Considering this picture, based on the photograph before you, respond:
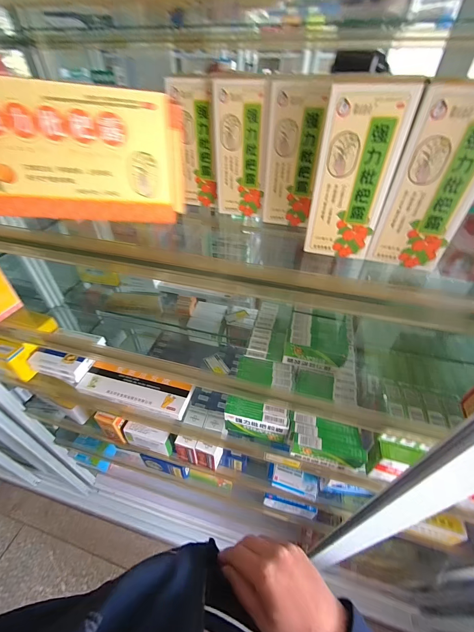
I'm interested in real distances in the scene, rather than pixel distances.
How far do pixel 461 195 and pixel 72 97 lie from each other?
31.3 centimetres

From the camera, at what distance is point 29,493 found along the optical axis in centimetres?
121.4

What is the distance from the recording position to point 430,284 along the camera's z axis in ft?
2.318

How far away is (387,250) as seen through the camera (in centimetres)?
28.4

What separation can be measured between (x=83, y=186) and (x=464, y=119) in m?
0.297

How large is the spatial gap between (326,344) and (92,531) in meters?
1.320

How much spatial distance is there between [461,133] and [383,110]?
0.061 metres

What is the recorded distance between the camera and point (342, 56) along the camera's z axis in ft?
2.229

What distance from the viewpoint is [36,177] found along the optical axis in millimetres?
211

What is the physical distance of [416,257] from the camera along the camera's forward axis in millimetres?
278

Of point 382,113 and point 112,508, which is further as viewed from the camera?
point 112,508

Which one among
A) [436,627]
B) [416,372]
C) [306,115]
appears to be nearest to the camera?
[306,115]

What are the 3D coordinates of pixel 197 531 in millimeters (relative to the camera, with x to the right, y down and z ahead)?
(-150, 825, 1040)

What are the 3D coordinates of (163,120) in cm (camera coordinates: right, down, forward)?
(-5.4, -14.4, 20.0)

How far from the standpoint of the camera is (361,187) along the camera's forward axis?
25.6 cm

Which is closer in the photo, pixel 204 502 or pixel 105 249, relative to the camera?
pixel 105 249

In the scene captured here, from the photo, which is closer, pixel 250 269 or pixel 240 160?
pixel 240 160

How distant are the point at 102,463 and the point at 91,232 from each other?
2.766 feet

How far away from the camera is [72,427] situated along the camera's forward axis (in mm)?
932

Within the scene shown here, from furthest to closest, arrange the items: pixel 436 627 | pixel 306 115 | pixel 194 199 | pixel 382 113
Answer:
pixel 436 627 → pixel 194 199 → pixel 306 115 → pixel 382 113

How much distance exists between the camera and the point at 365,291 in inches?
33.05

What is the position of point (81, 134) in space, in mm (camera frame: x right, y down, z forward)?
(-113, -132, 197)

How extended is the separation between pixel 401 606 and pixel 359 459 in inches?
39.93
